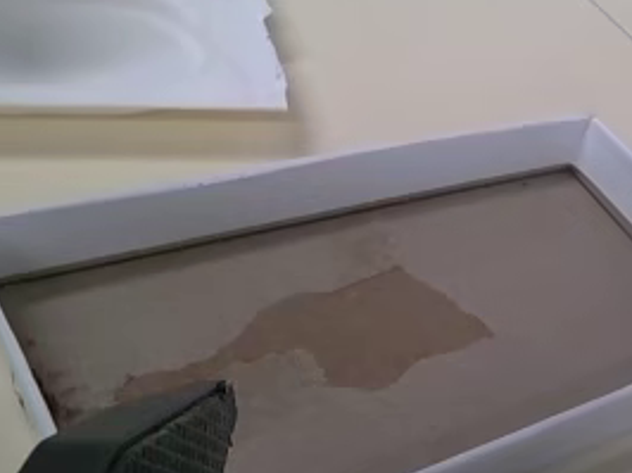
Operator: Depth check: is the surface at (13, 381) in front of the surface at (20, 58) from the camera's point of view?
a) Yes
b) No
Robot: a
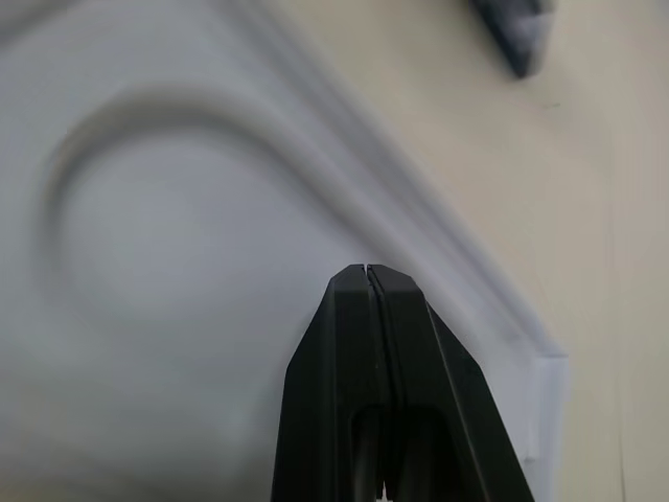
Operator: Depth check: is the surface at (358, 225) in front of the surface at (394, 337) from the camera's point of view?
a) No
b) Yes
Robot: a
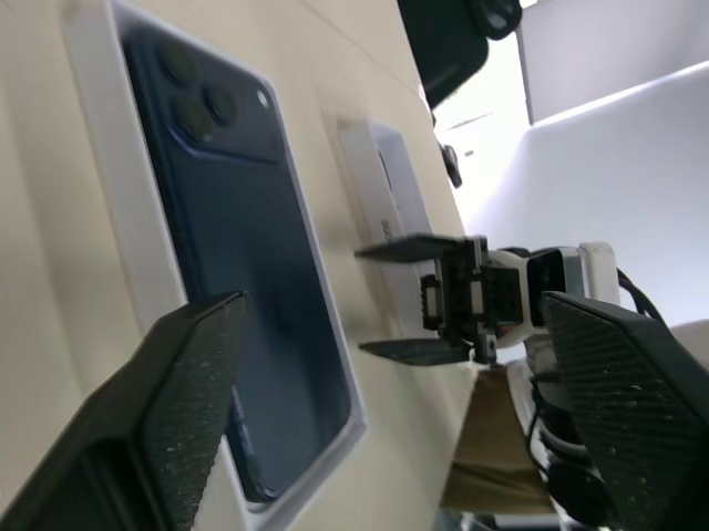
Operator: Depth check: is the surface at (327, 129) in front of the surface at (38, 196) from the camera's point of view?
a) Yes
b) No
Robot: b
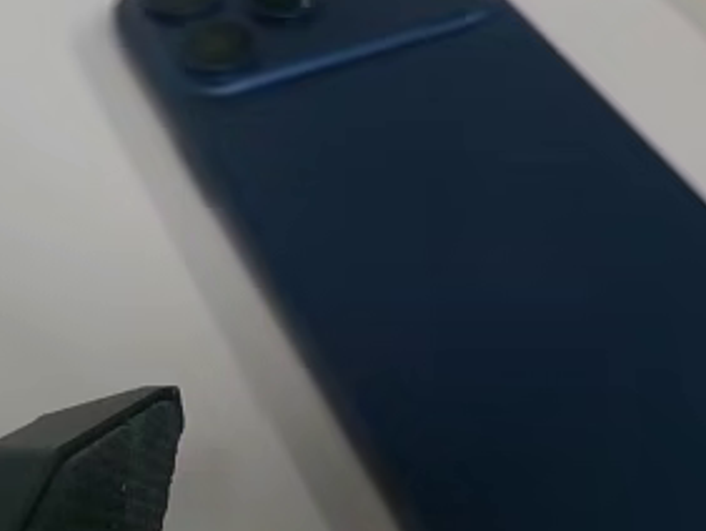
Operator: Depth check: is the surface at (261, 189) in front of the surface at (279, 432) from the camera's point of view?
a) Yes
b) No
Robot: b
